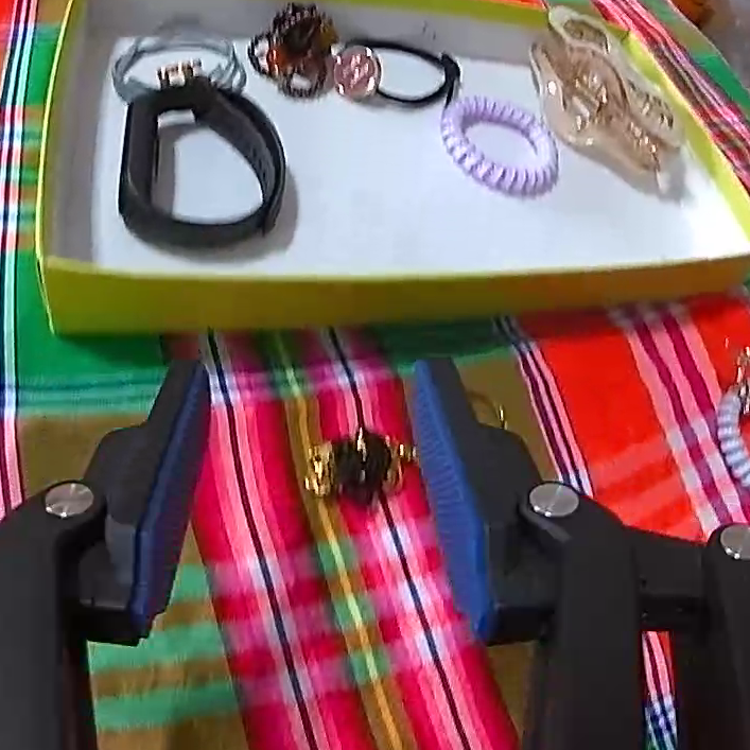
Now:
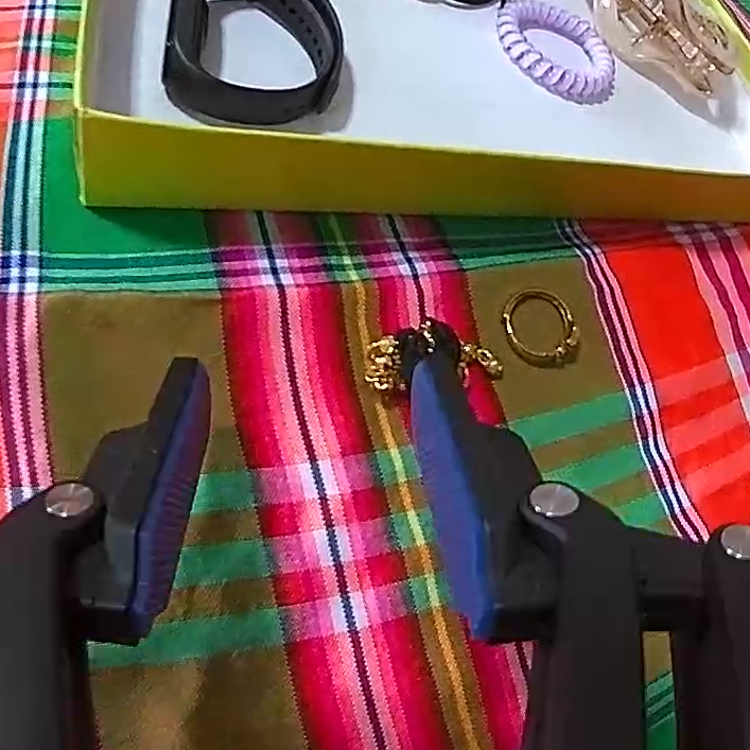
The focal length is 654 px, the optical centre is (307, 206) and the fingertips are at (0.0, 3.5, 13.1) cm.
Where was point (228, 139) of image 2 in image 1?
[176, 278]
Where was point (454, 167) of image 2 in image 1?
[384, 289]
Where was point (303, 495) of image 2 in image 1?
[252, 585]
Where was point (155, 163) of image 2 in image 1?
[113, 297]
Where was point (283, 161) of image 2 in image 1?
[230, 288]
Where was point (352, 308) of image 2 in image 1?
[295, 421]
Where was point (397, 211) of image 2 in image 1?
[338, 324]
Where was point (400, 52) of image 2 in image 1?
[345, 163]
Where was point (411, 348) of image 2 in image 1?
[347, 456]
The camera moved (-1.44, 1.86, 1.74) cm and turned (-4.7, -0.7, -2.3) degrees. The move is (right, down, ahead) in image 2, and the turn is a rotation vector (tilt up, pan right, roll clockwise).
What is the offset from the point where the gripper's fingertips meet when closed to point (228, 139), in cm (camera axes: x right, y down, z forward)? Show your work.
Match in image 1: (176, 278)
Lens distortion: small
Without the rotation = (176, 278) rotated by (4.7, 0.7, 2.3) degrees = (183, 219)
Shift in y = 219 - 139 = 80 px
Pixels from centre = 219 - 206 = 13 px
Depth = (focal length × move down - pixels from centre × move ahead) / shift = (654 × 1.86 - 13 × 1.74) / 80 = (1216.44 - 22.62) / 80 = 1193.82 / 80 = 14.9 cm
Right of the camera = (x - centre x) × depth / focal length = (228 - 307) × 14.9 / 654 = -1.8 cm
Down from the camera = (y - centre y) × depth / focal length = (139 - 206) × 14.9 / 654 = -1.5 cm
From the fingertips = (right, down, depth) - fingertips = (-1.8, -1.5, 14.9) - (0.0, 3.5, 13.1) = (-1.8, -5.0, 1.8) cm
Would the fingertips close on that exact spot? no
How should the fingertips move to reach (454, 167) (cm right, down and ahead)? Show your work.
Match in image 1: (384, 289)
Lens distortion: small
Without the rotation = (384, 289) rotated by (4.7, 0.7, 2.3) degrees = (389, 238)
Shift in y = 238 - 167 = 71 px
Pixels from centre = 238 - 206 = 32 px
Depth = (focal length × move down - pixels from centre × move ahead) / shift = (654 × 1.86 - 32 × 1.74) / 71 = (1216.44 - 55.68) / 71 = 1160.76 / 71 = 16.3 cm
Right of the camera = (x - centre x) × depth / focal length = (454 - 307) × 16.3 / 654 = 3.7 cm
Down from the camera = (y - centre y) × depth / focal length = (167 - 206) × 16.3 / 654 = -1.0 cm
From the fingertips = (right, down, depth) - fingertips = (3.7, -1.0, 16.3) - (0.0, 3.5, 13.1) = (3.7, -4.5, 3.2) cm
Would the fingertips close on that exact spot? no
